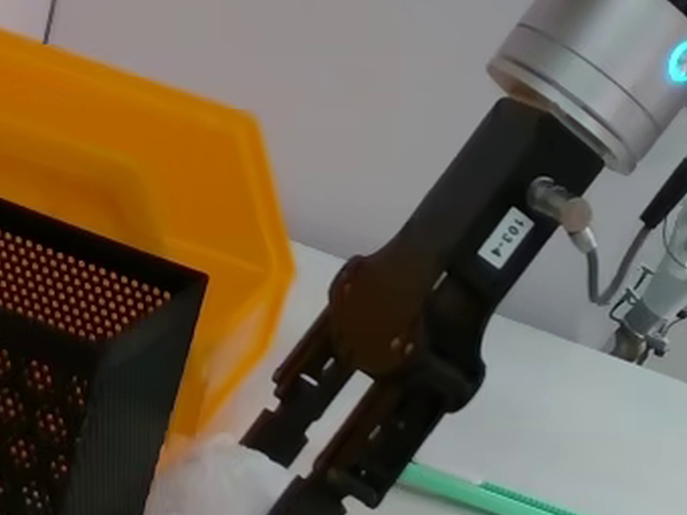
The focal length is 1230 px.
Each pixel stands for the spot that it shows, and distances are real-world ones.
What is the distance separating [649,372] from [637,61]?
444 mm

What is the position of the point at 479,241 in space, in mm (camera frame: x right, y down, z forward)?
(38, -5, 346)

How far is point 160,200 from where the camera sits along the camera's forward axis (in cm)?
52.3

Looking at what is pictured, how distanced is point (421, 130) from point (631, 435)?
0.855ft

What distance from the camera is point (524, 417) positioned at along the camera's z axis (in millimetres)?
619

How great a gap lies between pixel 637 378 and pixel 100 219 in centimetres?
43.1

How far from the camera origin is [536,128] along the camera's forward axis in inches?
13.57

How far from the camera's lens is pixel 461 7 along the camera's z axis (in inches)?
30.70

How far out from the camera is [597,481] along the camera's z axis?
1.862 feet

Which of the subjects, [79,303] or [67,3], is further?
[67,3]

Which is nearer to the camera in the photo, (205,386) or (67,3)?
(205,386)

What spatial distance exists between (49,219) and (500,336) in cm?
42.7

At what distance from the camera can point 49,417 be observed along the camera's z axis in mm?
286

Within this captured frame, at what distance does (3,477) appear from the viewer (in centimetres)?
29.2

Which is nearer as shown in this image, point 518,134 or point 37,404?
point 37,404

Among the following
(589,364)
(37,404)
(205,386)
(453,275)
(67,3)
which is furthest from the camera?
(67,3)

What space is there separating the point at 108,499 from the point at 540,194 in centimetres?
14.4

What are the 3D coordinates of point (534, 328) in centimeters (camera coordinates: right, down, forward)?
(12.8, 4.7, 81.9)

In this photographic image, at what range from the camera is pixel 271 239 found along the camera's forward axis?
527 mm

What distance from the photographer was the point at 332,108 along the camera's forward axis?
0.811m

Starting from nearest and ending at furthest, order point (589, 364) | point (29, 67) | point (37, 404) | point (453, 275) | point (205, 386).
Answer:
point (37, 404) < point (453, 275) < point (205, 386) < point (29, 67) < point (589, 364)

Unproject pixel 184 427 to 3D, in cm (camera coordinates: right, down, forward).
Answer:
(-5.4, 5.8, 42.3)

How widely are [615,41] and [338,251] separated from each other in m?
0.501
